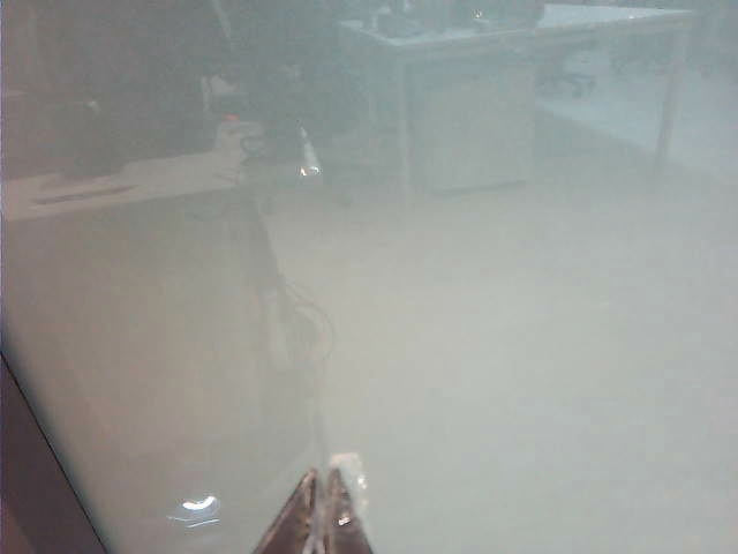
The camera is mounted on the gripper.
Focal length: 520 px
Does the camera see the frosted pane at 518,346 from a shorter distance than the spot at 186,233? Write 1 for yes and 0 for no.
0
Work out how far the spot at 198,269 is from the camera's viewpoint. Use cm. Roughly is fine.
About 30cm from the camera.
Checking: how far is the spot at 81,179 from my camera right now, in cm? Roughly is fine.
Depth: 27cm.
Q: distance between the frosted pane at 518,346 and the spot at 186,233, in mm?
Estimated: 214mm.
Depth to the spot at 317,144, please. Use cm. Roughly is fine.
It's about 27cm away.
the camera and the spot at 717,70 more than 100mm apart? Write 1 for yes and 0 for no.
1
